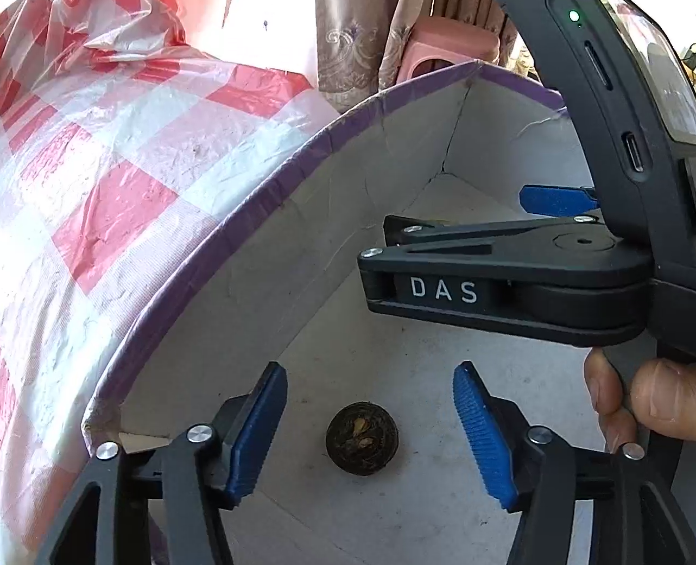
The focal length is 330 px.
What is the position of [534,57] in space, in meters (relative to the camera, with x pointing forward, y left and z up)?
(0.061, -0.046, 0.058)

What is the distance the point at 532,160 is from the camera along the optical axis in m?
0.225

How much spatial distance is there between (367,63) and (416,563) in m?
1.122

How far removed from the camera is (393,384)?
0.644 ft

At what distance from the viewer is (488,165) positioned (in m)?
0.252

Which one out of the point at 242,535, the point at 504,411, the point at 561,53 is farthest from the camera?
the point at 242,535

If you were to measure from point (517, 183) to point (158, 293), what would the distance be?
0.877 feet

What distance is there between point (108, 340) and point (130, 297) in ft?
0.056

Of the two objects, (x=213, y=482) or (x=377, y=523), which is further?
(x=377, y=523)

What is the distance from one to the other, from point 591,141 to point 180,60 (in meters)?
0.247

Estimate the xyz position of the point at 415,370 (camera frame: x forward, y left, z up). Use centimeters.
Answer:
(20.1, -4.1, -5.5)

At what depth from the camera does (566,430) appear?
178 millimetres

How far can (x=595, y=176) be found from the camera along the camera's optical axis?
0.200 feet

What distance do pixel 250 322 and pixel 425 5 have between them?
1.331m

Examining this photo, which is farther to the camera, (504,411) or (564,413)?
(564,413)

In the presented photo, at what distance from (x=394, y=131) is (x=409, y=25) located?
2.884ft

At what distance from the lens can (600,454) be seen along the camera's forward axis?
0.059 metres

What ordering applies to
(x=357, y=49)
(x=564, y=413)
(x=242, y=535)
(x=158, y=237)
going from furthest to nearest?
(x=357, y=49) → (x=564, y=413) → (x=242, y=535) → (x=158, y=237)

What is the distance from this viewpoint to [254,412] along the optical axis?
8.7 centimetres

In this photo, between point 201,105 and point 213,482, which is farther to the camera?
point 201,105

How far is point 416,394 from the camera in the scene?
0.193 meters

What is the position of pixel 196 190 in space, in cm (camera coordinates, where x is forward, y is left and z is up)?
(12.3, 6.2, 3.8)

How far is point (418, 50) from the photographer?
2.631 ft
